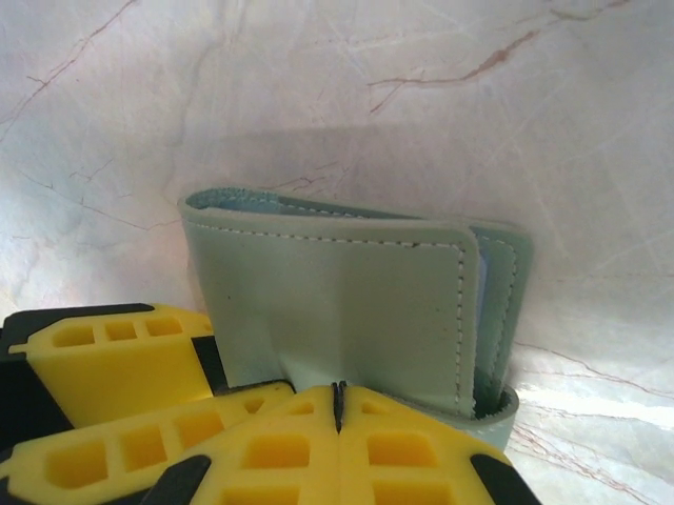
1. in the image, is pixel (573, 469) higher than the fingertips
No.
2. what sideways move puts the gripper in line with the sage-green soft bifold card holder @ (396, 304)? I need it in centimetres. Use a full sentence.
The off-center distance of the sage-green soft bifold card holder @ (396, 304) from the gripper centerline is 1.1 centimetres right.
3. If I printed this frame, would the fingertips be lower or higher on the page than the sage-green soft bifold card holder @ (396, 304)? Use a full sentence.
The fingertips are lower in the frame.
